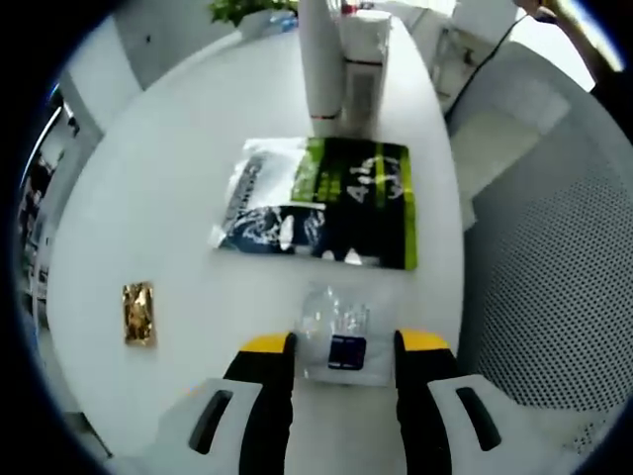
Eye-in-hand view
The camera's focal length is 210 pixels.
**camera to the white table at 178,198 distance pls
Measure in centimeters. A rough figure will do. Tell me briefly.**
Estimated at 17cm.

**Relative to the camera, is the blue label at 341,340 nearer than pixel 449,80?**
Yes.

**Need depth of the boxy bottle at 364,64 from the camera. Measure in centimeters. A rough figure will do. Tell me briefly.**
Around 11cm.

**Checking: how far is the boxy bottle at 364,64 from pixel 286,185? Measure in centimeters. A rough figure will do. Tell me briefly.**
About 11cm, straight-line.

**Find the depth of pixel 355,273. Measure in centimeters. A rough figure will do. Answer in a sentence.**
It's roughly 14cm from the lens.

